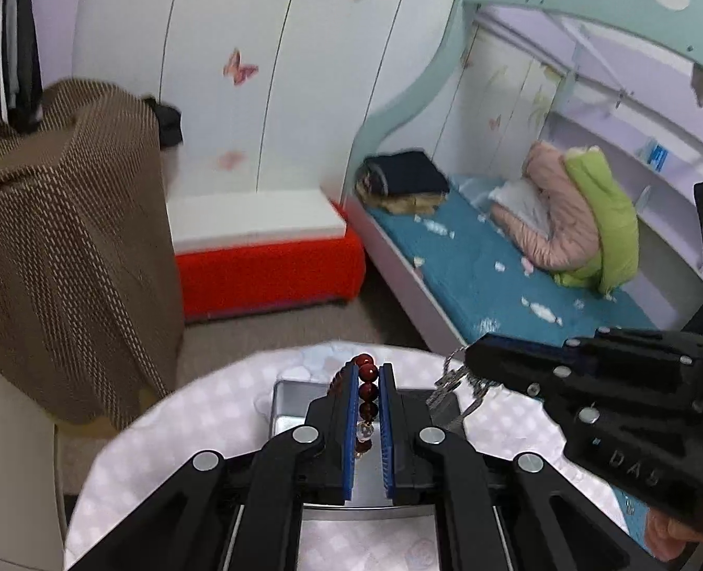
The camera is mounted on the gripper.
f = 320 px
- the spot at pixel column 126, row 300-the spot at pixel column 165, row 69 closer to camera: the spot at pixel column 126, row 300
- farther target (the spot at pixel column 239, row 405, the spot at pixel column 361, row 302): the spot at pixel column 361, row 302
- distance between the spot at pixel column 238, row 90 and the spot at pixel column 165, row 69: 29 centimeters
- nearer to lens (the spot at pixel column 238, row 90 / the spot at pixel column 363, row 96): the spot at pixel column 238, row 90
